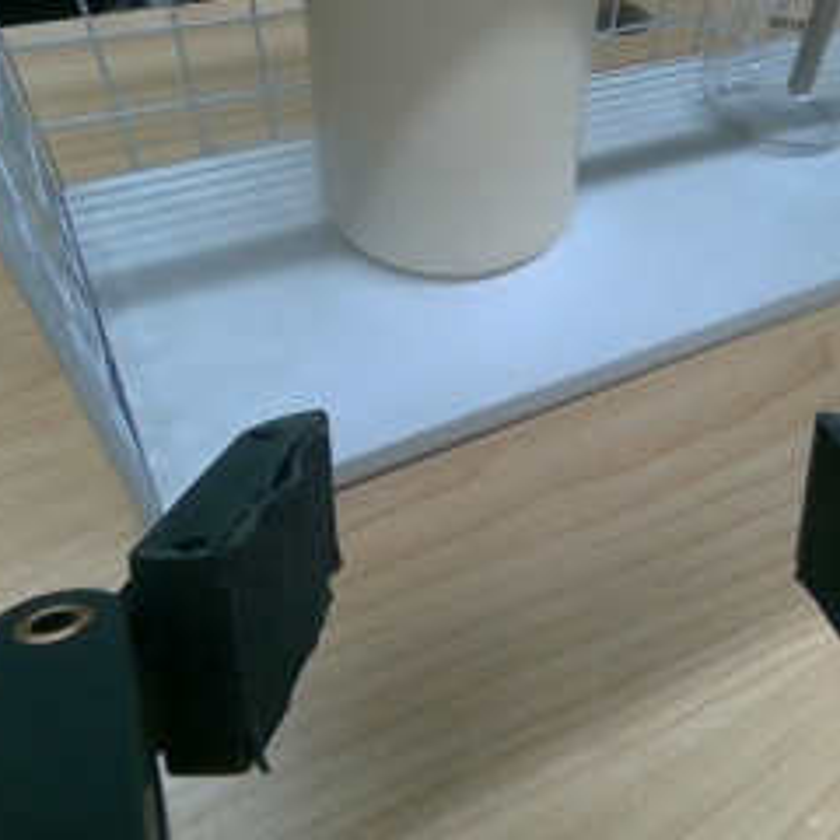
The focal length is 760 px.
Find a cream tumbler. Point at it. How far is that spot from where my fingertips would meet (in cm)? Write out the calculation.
Where the fingertips would meet: pixel (558, 470), depth: about 11.4 cm
Cream tumbler: pixel (446, 131), depth: about 20.3 cm
Forward = object depth - fingertip depth = 20.3 - 11.4 = 8.9 cm
Right of the fingertips: about -2.2 cm
Down from the fingertips: about -8.5 cm
Total distance = sqrt(forward^2 + right^2 + down^2) = sqrt(8.9^2 + (-2.2)^2 + (-8.5)^2) = 12.5 cm
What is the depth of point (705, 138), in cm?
30.9
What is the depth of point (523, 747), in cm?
17.0
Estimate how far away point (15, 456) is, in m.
0.208
